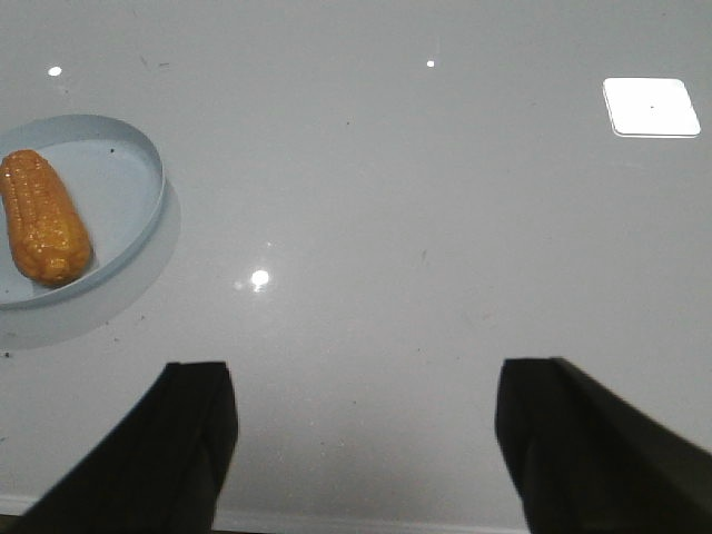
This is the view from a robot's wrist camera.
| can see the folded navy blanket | No. |
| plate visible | Yes. |
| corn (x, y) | (41, 217) |
